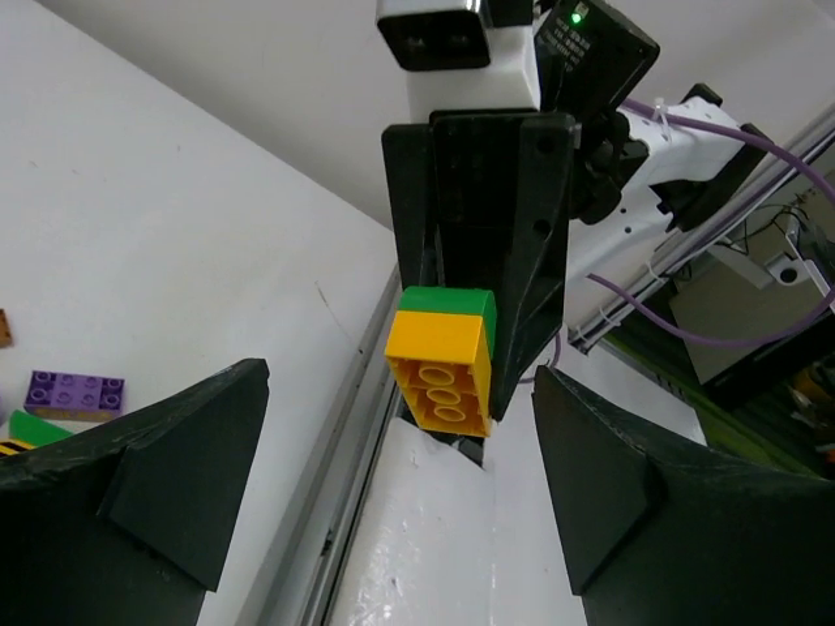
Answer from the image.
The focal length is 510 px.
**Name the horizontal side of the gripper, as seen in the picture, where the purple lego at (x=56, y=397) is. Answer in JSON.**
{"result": "left"}

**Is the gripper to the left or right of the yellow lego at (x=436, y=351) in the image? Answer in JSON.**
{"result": "left"}

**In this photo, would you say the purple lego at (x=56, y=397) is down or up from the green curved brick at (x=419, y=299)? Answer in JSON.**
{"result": "down"}

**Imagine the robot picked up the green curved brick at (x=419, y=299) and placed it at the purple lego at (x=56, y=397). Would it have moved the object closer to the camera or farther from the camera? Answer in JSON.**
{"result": "farther"}

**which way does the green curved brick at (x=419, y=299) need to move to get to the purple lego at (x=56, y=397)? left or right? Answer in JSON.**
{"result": "left"}

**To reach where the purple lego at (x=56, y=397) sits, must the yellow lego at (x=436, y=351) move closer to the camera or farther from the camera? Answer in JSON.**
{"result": "farther"}

